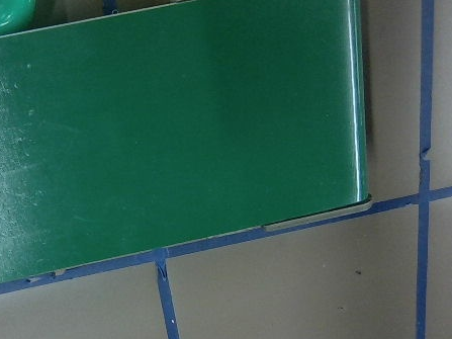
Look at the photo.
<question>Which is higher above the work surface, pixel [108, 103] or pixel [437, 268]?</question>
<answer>pixel [108, 103]</answer>
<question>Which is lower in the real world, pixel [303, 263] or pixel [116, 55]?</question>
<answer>pixel [303, 263]</answer>
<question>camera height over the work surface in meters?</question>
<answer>about 0.353 meters</answer>
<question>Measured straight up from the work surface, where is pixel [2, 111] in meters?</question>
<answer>about 0.069 meters</answer>
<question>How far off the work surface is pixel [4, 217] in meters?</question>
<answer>about 0.070 meters</answer>
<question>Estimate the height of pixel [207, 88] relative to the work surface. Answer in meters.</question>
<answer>about 0.070 meters</answer>
